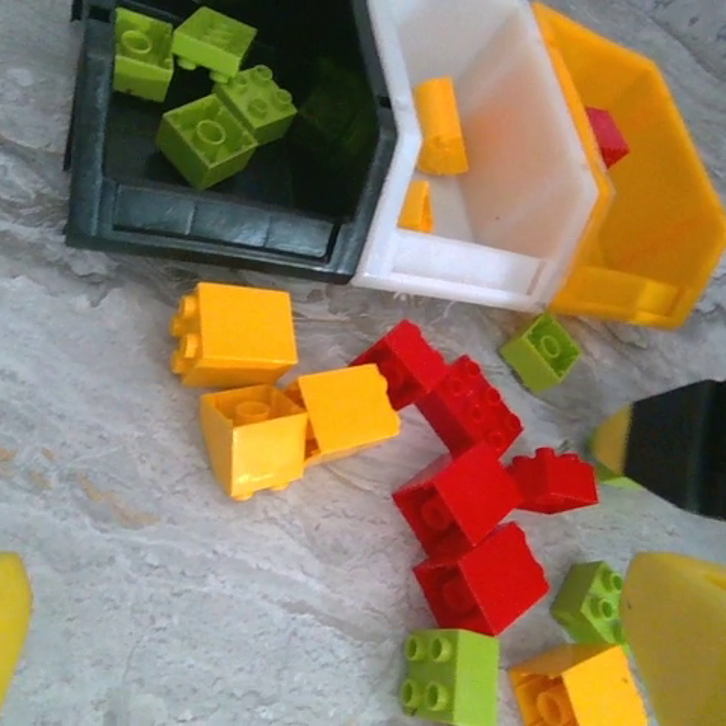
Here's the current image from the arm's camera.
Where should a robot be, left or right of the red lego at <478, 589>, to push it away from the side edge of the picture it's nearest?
right

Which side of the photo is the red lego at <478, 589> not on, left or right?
left

